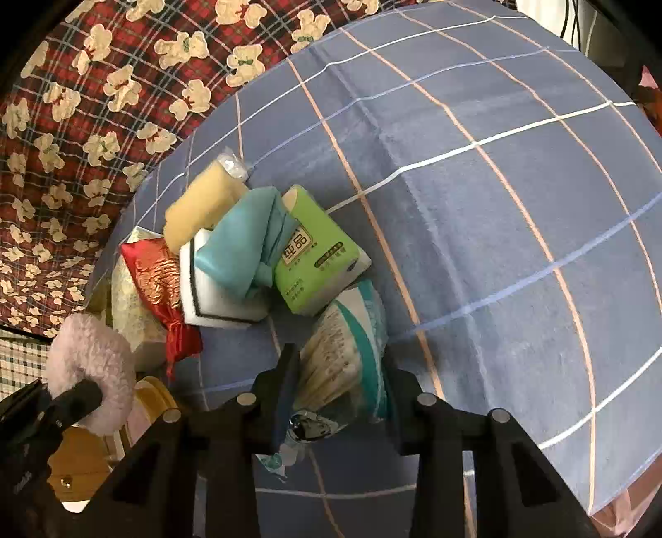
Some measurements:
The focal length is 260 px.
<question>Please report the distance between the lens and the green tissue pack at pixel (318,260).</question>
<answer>13.1 centimeters</answer>
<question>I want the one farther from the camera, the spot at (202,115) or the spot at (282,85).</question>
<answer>the spot at (202,115)</answer>
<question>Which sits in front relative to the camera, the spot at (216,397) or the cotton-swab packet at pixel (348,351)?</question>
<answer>the cotton-swab packet at pixel (348,351)</answer>
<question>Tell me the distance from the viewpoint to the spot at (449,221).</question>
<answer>13.1 centimeters</answer>
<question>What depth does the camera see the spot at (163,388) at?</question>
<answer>16.7 centimeters</answer>
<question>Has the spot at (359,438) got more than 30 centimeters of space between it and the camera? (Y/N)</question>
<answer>N</answer>
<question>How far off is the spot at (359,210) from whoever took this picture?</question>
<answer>15.7 centimeters</answer>
